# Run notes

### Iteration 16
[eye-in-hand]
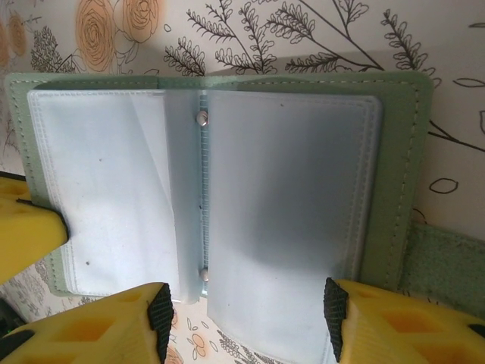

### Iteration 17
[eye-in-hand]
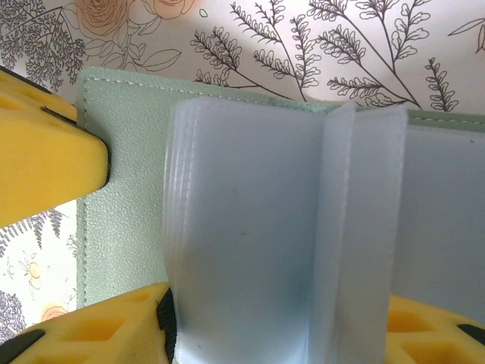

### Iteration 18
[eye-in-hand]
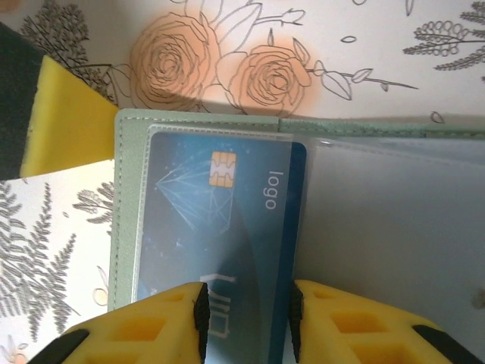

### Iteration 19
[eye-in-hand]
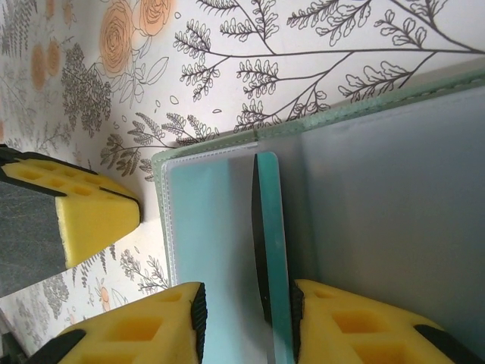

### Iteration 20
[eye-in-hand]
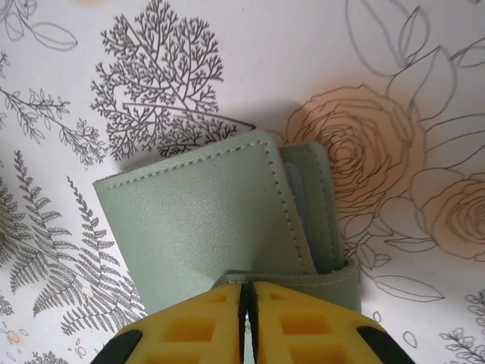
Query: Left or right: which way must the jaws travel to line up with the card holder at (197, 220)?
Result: left
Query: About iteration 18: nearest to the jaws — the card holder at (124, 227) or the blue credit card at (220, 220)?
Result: the blue credit card
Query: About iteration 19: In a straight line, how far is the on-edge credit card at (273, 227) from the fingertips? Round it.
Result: 2 centimetres
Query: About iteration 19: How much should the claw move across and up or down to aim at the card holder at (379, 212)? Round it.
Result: right by 4 centimetres; up by 3 centimetres
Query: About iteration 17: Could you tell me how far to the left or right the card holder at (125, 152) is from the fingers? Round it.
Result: left by 4 centimetres
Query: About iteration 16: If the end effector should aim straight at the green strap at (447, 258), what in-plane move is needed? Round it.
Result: right by 6 centimetres; up by 2 centimetres
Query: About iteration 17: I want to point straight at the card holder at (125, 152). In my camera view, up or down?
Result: up
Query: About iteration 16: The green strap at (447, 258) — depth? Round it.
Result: 8 centimetres
